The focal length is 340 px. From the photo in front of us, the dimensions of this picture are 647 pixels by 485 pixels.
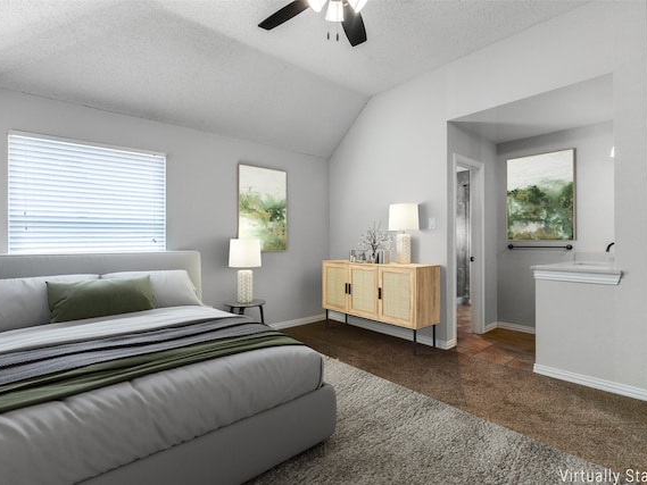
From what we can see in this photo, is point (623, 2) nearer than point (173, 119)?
Yes

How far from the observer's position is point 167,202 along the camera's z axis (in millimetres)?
3535

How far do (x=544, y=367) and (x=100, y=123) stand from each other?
4.54 m

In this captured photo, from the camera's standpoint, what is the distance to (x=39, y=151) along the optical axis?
2862 millimetres

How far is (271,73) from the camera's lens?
11.5ft

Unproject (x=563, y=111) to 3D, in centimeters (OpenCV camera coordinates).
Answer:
(231, -126, 335)

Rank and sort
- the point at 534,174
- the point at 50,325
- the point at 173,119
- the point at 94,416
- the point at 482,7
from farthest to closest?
the point at 534,174 > the point at 173,119 > the point at 482,7 > the point at 50,325 > the point at 94,416

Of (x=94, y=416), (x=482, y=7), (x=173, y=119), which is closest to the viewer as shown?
(x=94, y=416)

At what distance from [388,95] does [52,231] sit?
3.76 metres

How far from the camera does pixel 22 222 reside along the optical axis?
278 cm

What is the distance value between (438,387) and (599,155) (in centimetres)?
312

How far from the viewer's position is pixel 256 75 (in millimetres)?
3443

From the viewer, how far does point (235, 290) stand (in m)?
4.05

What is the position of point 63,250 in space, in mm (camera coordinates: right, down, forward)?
(-2336, 71, 2963)

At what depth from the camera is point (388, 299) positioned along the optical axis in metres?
3.60

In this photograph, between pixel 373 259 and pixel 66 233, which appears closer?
pixel 66 233

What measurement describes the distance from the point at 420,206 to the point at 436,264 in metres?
0.66

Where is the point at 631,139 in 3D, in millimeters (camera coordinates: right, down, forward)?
(2212, -745, 2517)

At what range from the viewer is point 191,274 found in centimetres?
345

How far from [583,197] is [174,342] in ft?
14.2

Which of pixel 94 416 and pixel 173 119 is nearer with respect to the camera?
pixel 94 416

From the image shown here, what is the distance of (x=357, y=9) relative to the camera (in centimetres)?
198

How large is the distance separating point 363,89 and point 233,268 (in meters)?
2.65
